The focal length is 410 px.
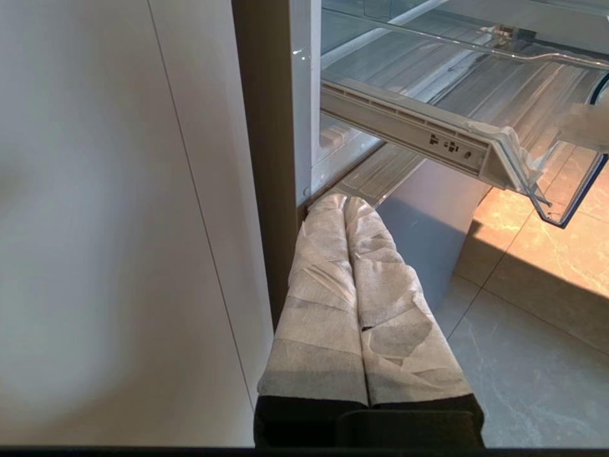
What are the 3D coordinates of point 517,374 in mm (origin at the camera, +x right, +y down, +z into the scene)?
(576, 395, 1108)

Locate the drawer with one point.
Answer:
(472,83)

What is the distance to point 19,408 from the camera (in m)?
0.298

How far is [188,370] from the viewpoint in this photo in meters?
0.461

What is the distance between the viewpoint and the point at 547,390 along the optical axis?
107.6cm

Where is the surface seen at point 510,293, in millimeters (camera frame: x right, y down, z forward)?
(644, 203, 1291)

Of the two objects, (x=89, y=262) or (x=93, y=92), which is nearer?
(x=93, y=92)

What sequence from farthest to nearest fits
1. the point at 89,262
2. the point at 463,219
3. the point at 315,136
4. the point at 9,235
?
the point at 463,219
the point at 315,136
the point at 89,262
the point at 9,235

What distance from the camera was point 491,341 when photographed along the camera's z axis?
46.44 inches

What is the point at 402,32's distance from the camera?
1.895ft

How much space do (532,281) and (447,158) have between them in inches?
44.98

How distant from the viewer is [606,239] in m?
1.444

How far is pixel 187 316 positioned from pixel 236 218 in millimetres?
110

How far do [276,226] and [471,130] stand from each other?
23.3 centimetres

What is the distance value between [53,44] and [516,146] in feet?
1.105

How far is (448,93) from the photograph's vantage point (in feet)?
1.800

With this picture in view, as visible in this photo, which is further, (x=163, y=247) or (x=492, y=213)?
(x=492, y=213)

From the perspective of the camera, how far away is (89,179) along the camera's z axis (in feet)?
0.857
